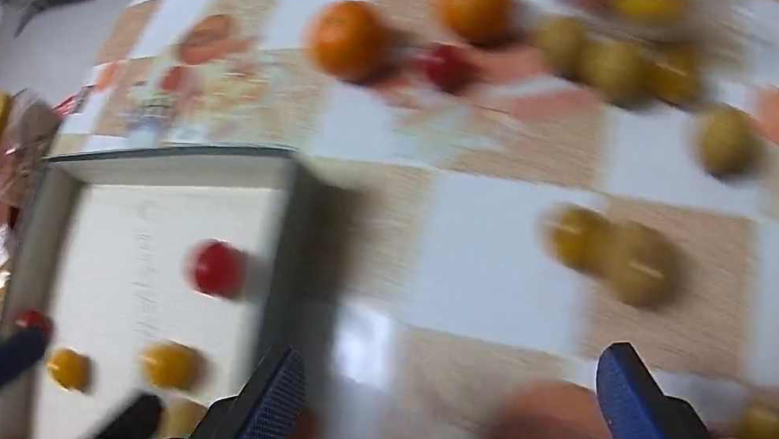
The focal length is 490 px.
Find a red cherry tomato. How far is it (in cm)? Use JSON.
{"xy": [445, 65], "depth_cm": 20.3}
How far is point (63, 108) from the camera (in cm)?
61.7
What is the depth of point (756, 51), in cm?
18.8
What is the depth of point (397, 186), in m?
0.205
